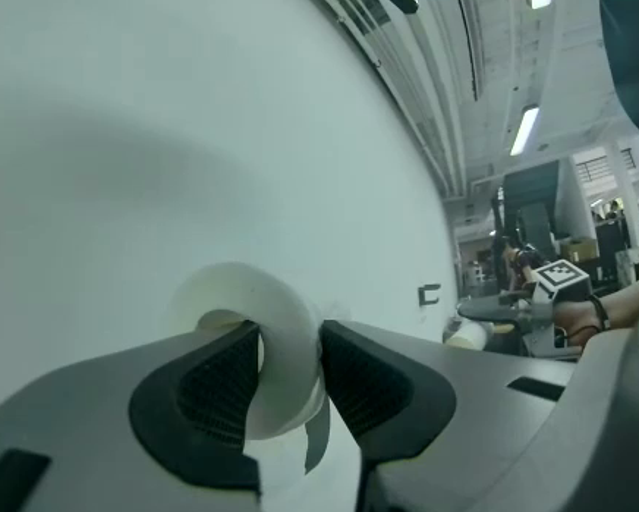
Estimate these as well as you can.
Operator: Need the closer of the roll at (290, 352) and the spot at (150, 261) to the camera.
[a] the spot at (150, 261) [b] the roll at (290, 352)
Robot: b
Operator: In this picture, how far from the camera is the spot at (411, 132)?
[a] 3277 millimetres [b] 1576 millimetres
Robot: b
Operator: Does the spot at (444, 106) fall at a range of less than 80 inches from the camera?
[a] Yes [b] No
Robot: a
